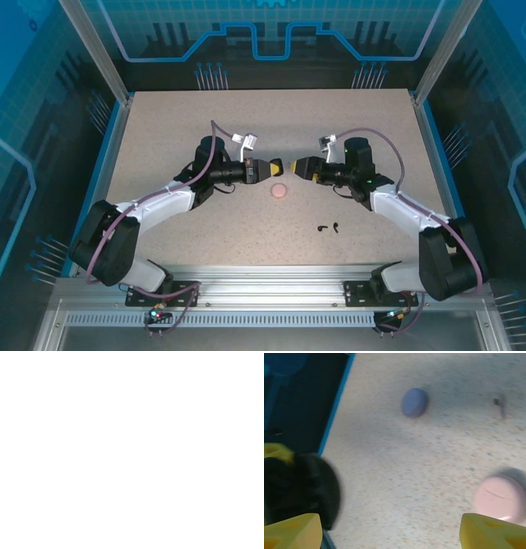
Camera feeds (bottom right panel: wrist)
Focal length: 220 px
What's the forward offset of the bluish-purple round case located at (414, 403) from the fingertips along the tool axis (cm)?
27.2 centimeters along the approach axis.
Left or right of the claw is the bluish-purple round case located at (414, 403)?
Right, no doubt.
